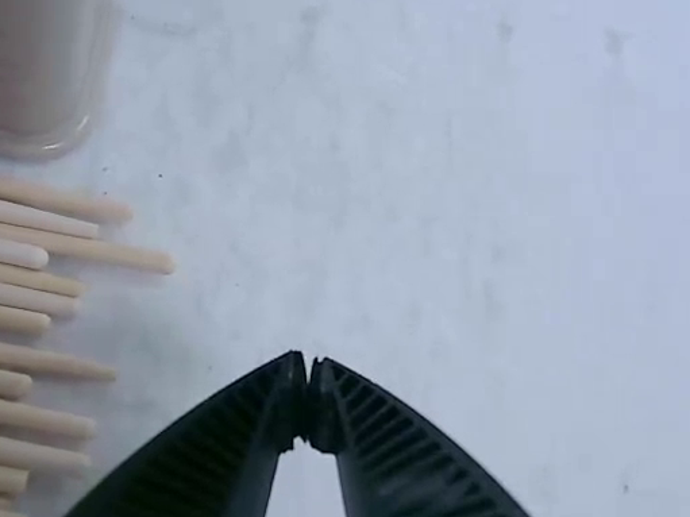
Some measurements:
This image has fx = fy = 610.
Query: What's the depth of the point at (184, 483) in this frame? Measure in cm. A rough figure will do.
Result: The camera is 9 cm from the point at (184, 483).
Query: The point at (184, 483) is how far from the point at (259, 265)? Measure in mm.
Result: My estimate is 96 mm.
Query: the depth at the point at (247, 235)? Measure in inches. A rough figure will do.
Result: About 7 in.
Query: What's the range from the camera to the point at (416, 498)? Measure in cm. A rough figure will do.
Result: It's about 9 cm away.
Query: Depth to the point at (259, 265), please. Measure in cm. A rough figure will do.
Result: The camera is 18 cm from the point at (259, 265).
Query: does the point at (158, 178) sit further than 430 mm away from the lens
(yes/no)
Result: no
